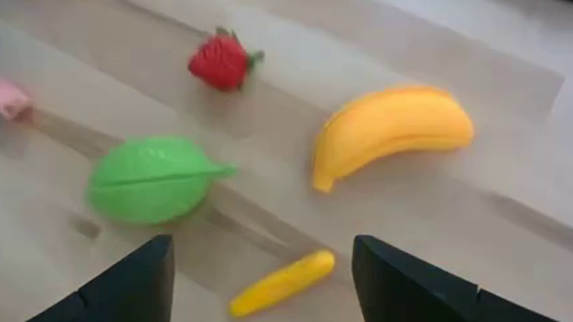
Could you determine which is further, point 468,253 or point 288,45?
point 288,45

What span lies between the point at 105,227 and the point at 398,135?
0.180 meters

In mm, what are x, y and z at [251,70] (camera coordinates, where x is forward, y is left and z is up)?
(285, 24, 59)

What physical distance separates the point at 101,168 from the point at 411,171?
0.181 metres

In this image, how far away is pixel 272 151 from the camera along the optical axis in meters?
0.271

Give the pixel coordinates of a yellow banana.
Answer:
[391,130]

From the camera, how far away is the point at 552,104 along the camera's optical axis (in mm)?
289

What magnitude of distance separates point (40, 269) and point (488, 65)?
12.09 inches

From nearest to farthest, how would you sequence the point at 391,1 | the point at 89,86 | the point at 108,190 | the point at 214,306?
the point at 108,190 → the point at 214,306 → the point at 89,86 → the point at 391,1

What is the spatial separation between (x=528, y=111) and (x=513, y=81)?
2.1cm

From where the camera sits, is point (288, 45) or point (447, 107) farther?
point (288, 45)

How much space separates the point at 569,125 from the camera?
0.936 ft

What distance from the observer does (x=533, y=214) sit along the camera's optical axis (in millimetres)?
269

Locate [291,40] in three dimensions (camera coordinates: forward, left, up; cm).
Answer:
(29.3, -0.2, 8.0)

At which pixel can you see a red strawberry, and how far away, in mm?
(220, 60), 256 mm

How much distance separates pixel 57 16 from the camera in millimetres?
291

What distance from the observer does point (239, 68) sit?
261 millimetres

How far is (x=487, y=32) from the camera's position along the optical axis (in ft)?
0.983

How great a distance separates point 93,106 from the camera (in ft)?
0.898
